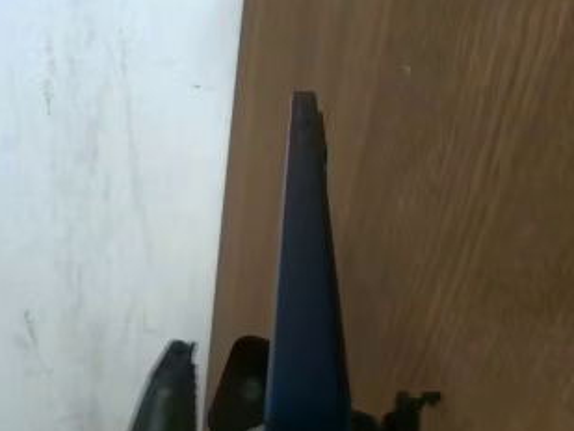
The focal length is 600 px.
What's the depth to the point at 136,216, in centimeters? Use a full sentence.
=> Looking through the camera, the point at 136,216 is about 49.7 centimeters away.
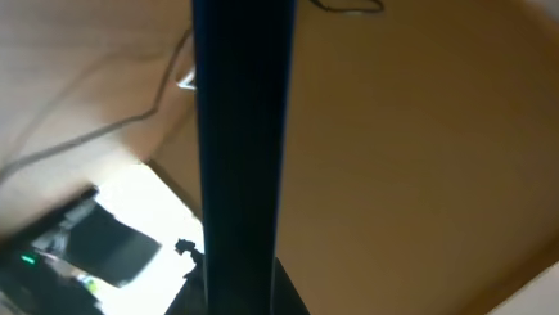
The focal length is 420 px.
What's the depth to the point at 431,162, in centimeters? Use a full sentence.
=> Looking through the camera, the point at 431,162 is about 96.2 centimeters away.
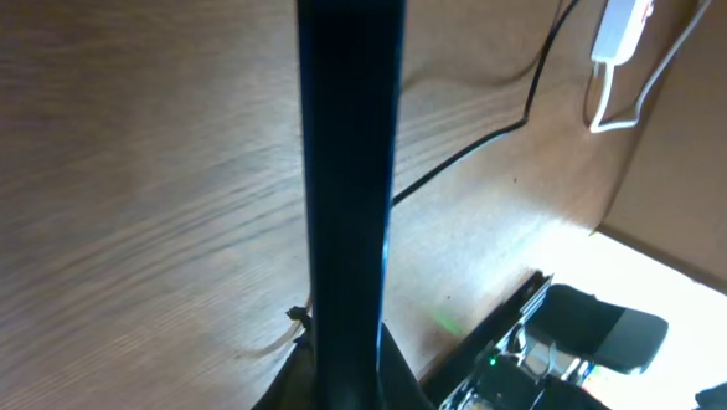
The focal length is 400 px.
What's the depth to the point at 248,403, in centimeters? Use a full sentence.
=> Looking through the camera, the point at 248,403 is about 25.6 centimeters away.
